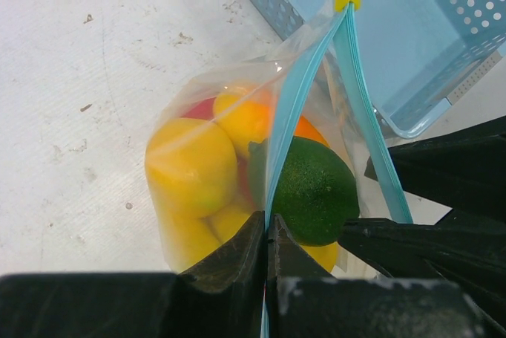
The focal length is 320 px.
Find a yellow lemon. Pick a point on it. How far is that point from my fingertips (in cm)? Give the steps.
Where the fingertips would meet: at (268, 218), depth ≈ 14.9 cm
Yellow lemon: at (190, 151), depth ≈ 22.8 cm
Ahead = object depth - fingertip depth = 22.8 - 14.9 = 7.9 cm
Right of the fingertips ≈ -5.8 cm
Down from the fingertips ≈ -3.8 cm
Total distance = √(ahead² + right² + down²) = √(7.9² + (-5.8)² + (-3.8)²) = 10.5 cm
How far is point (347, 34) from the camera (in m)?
0.144
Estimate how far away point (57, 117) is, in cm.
32.3
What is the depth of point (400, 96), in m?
0.393
